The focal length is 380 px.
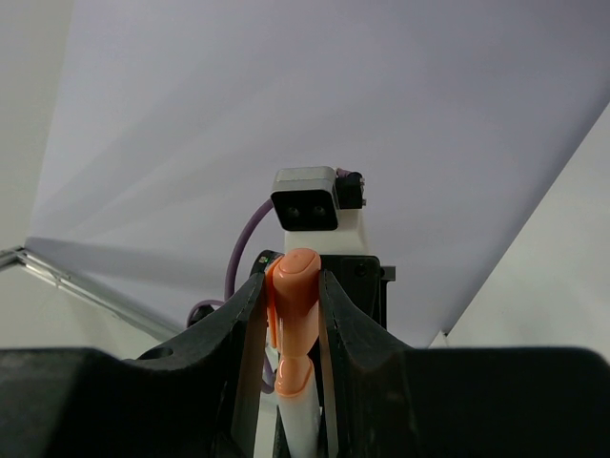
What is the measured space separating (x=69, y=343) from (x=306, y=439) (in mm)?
936

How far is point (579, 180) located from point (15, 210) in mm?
1055

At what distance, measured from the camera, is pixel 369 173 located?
67.1 cm

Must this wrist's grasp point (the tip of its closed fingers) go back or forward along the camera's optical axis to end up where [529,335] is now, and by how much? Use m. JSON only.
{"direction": "forward", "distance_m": 0.338}

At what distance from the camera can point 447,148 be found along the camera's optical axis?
0.637m

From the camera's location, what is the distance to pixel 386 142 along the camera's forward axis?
651 mm

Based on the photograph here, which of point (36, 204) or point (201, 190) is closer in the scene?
point (201, 190)

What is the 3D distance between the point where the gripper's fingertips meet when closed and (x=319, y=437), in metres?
0.085

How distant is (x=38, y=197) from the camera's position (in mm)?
781

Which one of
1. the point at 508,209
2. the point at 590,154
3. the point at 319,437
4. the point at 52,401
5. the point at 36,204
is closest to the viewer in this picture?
the point at 52,401

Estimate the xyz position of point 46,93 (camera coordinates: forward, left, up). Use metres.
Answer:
(0.703, 0.492, 0.262)

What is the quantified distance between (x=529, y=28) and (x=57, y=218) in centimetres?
93.6

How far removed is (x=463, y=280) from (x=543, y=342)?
0.831ft

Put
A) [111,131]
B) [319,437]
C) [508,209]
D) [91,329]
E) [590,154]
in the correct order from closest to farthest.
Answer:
[319,437], [590,154], [508,209], [111,131], [91,329]

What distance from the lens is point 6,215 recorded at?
0.811 meters

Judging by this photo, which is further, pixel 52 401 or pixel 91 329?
pixel 91 329

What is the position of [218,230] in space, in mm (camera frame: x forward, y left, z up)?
(734, 171, 3)

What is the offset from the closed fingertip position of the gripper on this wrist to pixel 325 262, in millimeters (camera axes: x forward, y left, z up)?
(96, -17, -1)

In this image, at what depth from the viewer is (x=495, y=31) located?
57.2cm

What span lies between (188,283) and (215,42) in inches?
18.33

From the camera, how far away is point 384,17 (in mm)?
592

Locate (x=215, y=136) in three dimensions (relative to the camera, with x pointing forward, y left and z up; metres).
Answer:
(0.680, 0.164, 0.171)

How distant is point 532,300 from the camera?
0.516 m

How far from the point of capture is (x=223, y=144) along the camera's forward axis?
0.682m

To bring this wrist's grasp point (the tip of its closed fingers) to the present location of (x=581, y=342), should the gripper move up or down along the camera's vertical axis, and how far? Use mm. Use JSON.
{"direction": "down", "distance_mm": 99}

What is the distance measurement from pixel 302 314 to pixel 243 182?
58.5 cm

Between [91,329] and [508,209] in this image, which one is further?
[91,329]
